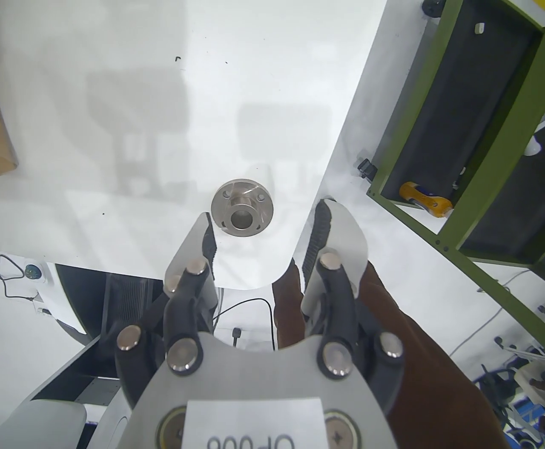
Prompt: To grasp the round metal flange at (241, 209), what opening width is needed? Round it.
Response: Just about 6 cm.

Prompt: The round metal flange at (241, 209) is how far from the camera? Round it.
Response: I'd estimate 17 cm.

